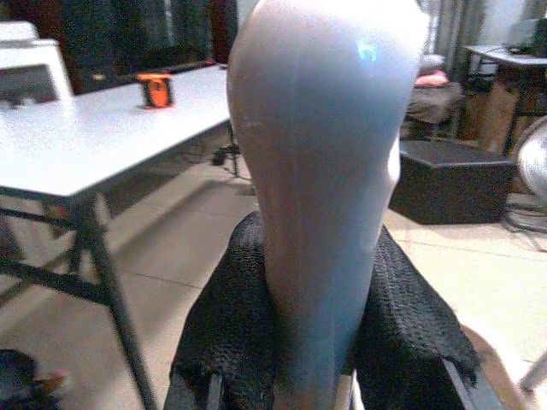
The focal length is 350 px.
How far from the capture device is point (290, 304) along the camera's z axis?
6.2 centimetres

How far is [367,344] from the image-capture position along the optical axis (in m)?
0.065

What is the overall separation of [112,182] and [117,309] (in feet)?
0.746

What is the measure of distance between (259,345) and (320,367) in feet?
0.043

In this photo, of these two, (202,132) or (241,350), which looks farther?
(202,132)

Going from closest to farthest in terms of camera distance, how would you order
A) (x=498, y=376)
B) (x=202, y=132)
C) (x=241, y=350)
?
(x=241, y=350) → (x=498, y=376) → (x=202, y=132)

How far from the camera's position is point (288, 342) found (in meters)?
0.065

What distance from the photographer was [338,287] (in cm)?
5.9

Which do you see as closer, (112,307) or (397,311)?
(397,311)

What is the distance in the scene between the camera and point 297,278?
6.1 cm

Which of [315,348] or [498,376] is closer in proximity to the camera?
[315,348]

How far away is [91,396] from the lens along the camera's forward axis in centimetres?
86.2

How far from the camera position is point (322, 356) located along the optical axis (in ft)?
0.208

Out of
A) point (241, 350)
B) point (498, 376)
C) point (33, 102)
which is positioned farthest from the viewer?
point (33, 102)

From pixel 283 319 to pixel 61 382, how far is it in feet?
3.373

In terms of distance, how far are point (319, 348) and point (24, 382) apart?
0.945m

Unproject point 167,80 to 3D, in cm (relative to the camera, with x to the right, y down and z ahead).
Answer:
(-27.5, -31.4, 87.5)

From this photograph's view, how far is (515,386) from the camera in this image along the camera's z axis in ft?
1.474

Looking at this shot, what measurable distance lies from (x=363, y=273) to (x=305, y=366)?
0.022 m

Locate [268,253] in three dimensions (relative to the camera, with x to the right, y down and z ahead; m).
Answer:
(-0.001, 0.009, 0.063)

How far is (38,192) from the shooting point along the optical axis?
0.431 meters

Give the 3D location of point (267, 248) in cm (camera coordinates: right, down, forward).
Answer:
(-0.2, 0.8, 6.2)

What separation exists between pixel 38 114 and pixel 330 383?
1.023m
